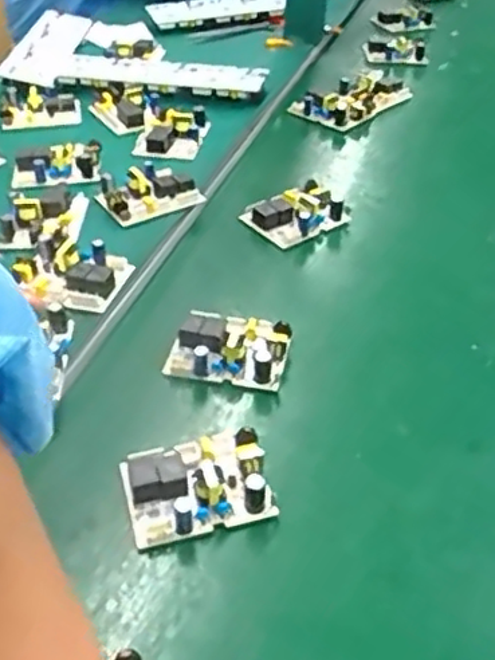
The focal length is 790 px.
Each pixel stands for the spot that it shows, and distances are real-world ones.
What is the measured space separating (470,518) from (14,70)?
0.739 m

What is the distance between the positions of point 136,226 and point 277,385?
0.785 feet

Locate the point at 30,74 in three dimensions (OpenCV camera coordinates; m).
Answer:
(-0.256, -0.302, 0.925)

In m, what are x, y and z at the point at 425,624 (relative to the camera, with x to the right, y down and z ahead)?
(0.091, 0.150, 0.405)

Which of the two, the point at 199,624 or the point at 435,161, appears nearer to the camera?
the point at 199,624

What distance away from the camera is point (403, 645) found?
39.6 centimetres

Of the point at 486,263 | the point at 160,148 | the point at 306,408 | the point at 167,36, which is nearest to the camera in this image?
the point at 306,408

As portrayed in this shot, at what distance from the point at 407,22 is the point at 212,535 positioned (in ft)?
3.044

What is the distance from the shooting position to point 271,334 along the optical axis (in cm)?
56.7

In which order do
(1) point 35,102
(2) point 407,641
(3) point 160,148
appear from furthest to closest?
(1) point 35,102, (3) point 160,148, (2) point 407,641

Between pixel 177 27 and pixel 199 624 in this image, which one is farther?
pixel 177 27

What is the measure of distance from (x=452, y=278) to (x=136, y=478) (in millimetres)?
333

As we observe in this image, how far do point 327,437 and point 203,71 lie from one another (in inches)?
21.81

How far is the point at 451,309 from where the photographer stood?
0.623m

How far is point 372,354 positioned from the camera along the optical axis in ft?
1.913

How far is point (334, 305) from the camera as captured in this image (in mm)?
637

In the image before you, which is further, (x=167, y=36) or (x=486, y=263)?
(x=167, y=36)

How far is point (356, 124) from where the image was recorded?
87.8 cm

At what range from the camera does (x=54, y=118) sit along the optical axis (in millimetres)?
864

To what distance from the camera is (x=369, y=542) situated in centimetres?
44.4

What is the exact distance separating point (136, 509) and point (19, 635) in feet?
0.705

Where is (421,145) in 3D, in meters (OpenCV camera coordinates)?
(0.195, -0.206, 0.862)

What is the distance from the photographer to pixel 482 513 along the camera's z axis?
462 mm
